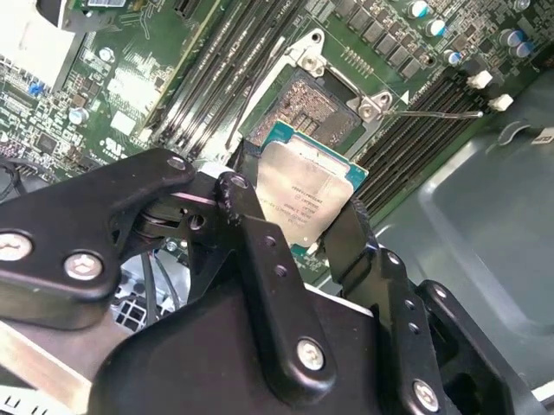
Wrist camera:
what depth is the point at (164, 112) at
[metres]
0.216 metres
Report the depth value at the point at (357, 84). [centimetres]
20.9 centimetres
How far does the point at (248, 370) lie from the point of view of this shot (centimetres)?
6.3 centimetres
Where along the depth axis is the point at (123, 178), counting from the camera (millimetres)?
88 millimetres
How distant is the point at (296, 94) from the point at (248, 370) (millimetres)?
178 millimetres
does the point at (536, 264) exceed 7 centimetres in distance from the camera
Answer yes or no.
yes
